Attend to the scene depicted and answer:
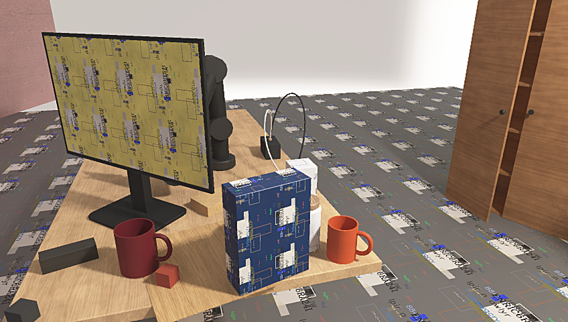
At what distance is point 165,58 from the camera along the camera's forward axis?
2.665ft

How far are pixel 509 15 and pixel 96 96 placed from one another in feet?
6.382

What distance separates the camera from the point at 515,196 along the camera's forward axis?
218.0 centimetres

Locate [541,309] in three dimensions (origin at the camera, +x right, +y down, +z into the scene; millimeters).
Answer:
(1046, 603, 1561)

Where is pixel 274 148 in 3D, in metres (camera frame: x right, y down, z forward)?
(-0.034, -0.046, 1.432)

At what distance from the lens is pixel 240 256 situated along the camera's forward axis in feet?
2.341

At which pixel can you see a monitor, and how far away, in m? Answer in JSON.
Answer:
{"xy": [135, 115], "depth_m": 0.917}

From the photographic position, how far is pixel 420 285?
1.699 metres

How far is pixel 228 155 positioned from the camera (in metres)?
1.359

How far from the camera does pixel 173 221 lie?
101.0 centimetres

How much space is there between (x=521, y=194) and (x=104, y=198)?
6.958ft

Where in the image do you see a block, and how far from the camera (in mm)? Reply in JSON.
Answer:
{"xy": [167, 276], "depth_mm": 754}

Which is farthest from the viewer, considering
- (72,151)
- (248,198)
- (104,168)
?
(104,168)

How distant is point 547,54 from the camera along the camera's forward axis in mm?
1907

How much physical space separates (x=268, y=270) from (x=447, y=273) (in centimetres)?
131.8

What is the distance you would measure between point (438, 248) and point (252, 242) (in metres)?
1.536

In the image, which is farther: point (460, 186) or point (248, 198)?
point (460, 186)

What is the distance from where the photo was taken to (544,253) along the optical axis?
75.93 inches

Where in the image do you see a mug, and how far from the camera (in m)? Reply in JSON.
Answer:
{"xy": [344, 240], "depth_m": 0.821}

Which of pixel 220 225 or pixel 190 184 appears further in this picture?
pixel 220 225
